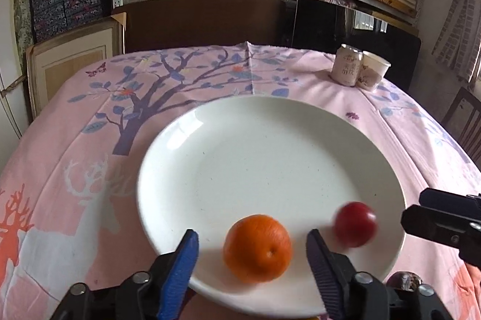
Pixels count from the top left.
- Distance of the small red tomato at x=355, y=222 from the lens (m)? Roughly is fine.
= 0.17
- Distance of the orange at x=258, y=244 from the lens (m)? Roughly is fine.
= 0.13
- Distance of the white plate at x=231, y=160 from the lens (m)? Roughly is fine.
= 0.24
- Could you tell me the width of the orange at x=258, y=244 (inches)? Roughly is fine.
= 2
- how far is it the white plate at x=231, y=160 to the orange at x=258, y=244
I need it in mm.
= 125
